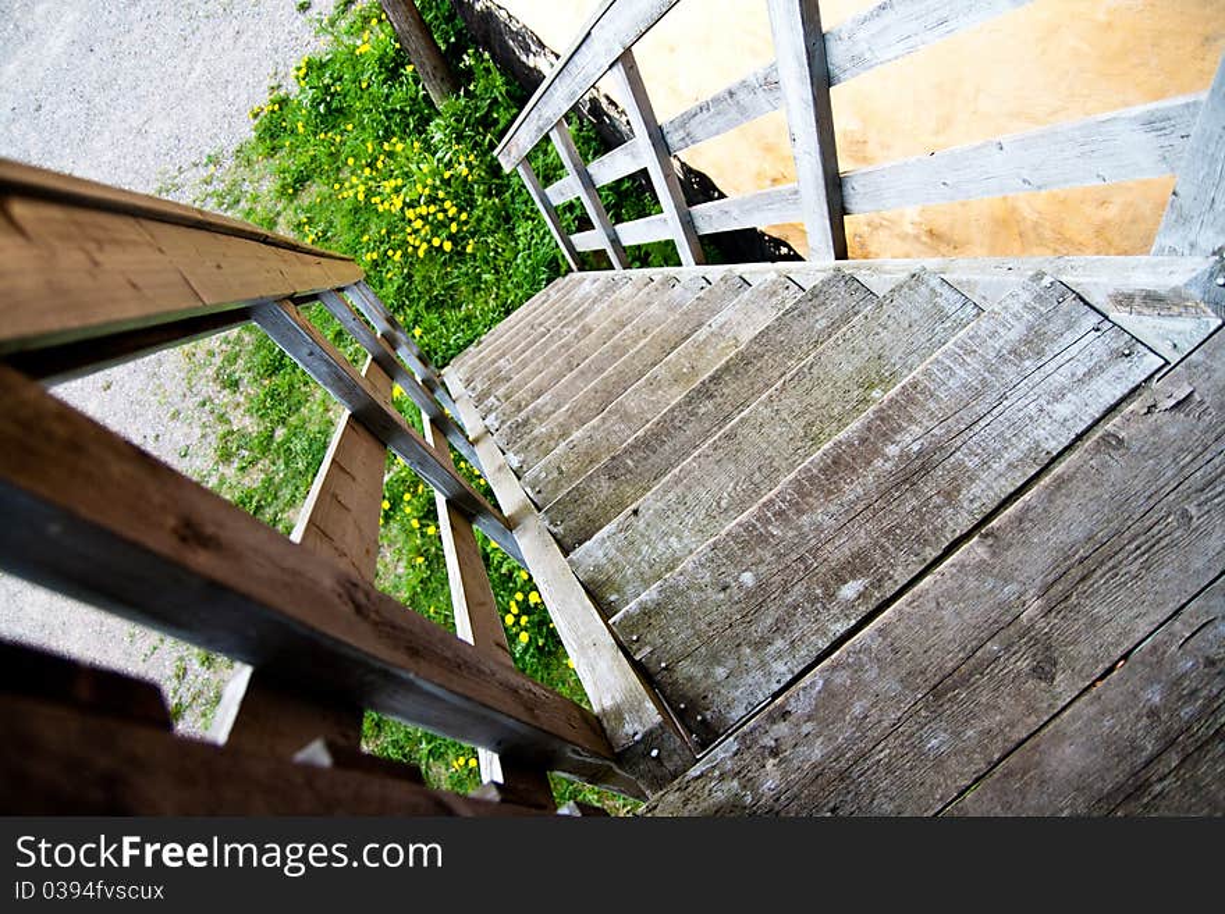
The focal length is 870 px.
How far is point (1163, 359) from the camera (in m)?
1.227
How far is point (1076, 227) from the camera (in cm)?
245.7
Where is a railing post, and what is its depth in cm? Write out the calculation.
Position in the image: (480, 633)
Opposite edges: (428, 416), (525, 803)
Size in pixels = √((525 − 428)² + (803 − 416)²) = 399 px
Physical size ≈ 84.0 cm
Distance = focal length × physical size ÷ size in pixels = 870 × 84.0 ÷ 399 = 183.2 cm
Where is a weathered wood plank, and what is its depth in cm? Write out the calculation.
Position in the image: (881, 501)
Opposite edges: (660, 685), (1107, 322)
Size in pixels = √((1107 − 660)² + (685 − 322)²) = 576 px
Physical size ≈ 85.1 cm
Distance = focal length × physical size ÷ size in pixels = 870 × 85.1 ÷ 576 = 128.5 cm
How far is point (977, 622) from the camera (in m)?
1.129
